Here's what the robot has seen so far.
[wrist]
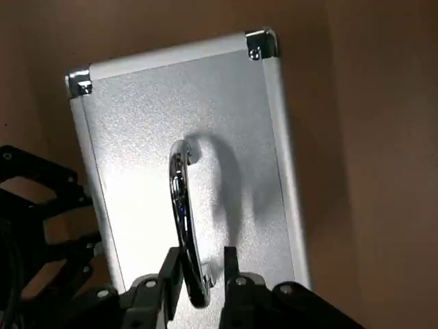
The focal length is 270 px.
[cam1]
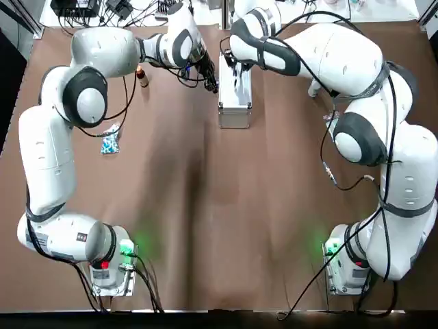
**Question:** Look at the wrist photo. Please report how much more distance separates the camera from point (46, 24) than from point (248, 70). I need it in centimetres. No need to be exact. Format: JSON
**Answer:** {"answer_cm": 17}

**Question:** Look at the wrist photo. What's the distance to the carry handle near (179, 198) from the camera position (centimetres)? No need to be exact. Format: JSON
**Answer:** {"answer_cm": 14}

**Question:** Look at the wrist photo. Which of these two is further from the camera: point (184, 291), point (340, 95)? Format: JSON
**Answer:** {"answer": "point (340, 95)"}

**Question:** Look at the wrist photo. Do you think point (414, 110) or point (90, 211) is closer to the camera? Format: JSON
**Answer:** {"answer": "point (414, 110)"}

